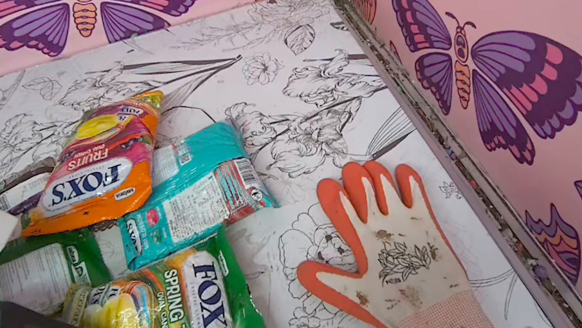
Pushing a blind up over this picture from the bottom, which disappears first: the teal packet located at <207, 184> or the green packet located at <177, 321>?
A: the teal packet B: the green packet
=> B
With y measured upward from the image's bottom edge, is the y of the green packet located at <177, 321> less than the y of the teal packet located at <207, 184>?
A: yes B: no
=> A
